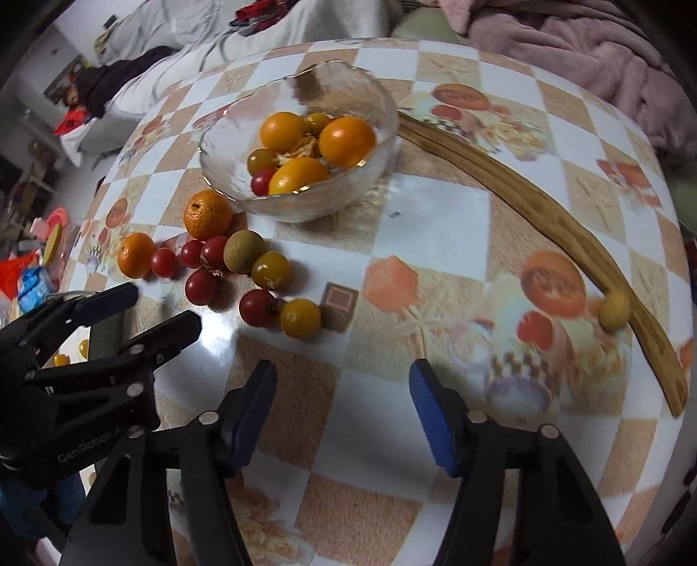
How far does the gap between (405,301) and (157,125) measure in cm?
42.1

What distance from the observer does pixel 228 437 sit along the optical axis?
67mm

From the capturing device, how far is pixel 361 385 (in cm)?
13.3

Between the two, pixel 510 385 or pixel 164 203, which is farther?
pixel 164 203

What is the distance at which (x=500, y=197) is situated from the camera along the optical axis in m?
0.139

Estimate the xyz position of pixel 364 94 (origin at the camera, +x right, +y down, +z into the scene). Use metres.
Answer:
(0.015, -0.140, 0.146)

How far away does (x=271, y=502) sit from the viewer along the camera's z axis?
12.3cm

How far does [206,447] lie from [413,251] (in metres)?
0.134

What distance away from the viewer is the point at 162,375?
0.518 feet

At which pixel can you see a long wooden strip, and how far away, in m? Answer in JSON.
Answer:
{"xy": [545, 210], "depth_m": 0.124}

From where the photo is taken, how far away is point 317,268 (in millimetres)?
154

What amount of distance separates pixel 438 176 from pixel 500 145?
66mm

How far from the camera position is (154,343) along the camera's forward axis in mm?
104

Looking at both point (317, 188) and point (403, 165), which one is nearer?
point (317, 188)

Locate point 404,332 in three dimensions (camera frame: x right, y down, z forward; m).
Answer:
(0.032, 0.018, 0.135)

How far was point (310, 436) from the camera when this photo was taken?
130mm

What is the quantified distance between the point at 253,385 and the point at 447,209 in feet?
0.459

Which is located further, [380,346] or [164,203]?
[164,203]
